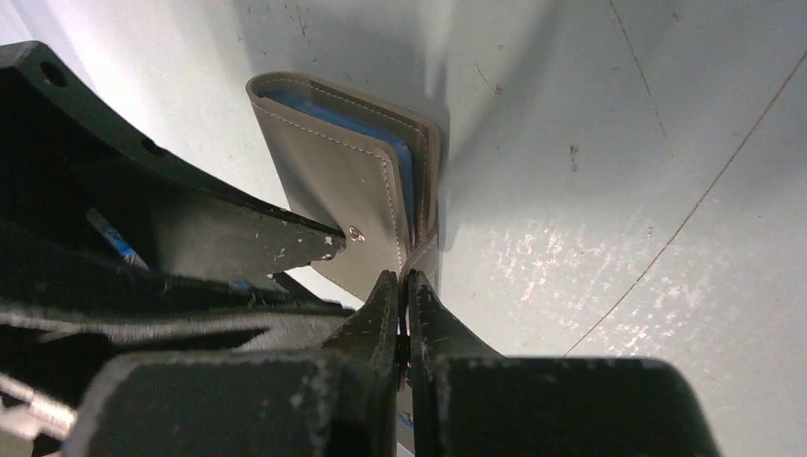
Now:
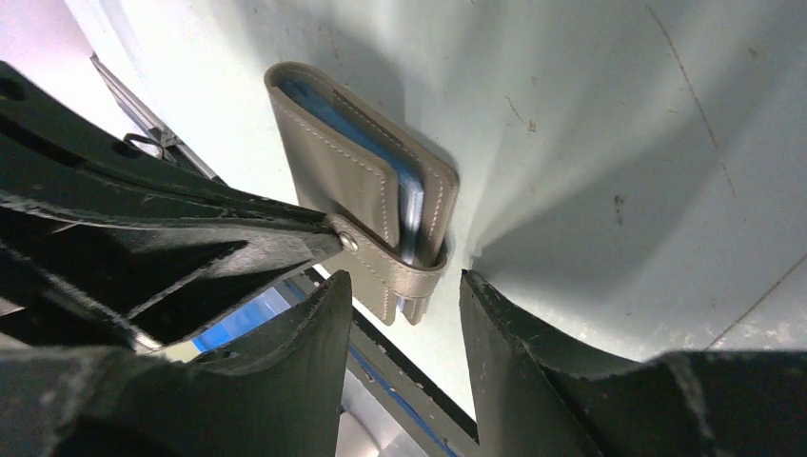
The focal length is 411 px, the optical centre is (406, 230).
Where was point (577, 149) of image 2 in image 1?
[538, 107]
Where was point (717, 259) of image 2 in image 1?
[652, 191]
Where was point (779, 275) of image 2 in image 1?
[698, 198]
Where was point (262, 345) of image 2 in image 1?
on the gripper
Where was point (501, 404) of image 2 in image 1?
on the gripper
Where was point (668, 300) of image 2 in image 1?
[615, 233]
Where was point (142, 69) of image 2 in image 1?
hidden
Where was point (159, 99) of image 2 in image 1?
hidden
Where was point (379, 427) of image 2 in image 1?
hidden
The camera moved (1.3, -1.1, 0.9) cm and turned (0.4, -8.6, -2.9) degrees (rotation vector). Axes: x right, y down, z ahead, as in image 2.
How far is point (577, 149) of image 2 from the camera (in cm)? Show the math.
Same point in image 1: (538, 107)
Lens distortion: small
With the camera's turn undone = (538, 107) rotated by (-0.4, 8.6, 2.9) degrees = (616, 111)
Parallax in x = 616 − 577 = 39 px
Pixels from centre = 616 − 406 = 210 px
Depth = (focal length × move right − pixels from centre × move ahead) / parallax = (411 × 1.3 − 210 × 0.9) / 39 = (534.3 − 189) / 39 = 345.3 / 39 = 8.9 cm
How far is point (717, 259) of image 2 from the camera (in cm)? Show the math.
Same point in image 1: (652, 191)
Lens distortion: small
With the camera's turn undone = (652, 191) rotated by (-0.4, 8.6, 2.9) degrees = (746, 205)
Parallax in y = 205 − 259 = -54 px
Pixels from centre = 205 − 230 = -25 px
Depth = (focal length × move down − pixels from centre × move ahead) / parallax = (411 × (-1.1) − (-25) × 0.9) / (-54) = (-452.1 − (-22.5)) / (-54) = -429.6 / (-54) = 8.0 cm
